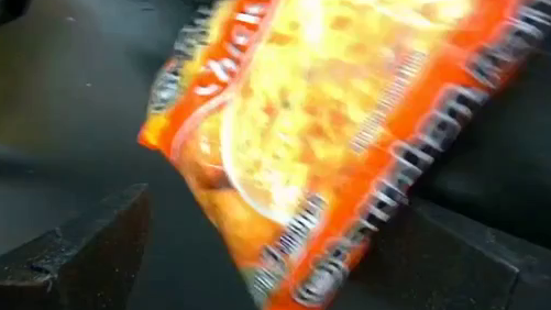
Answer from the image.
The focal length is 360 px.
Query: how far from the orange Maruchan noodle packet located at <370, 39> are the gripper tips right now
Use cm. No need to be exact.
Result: 5 centimetres
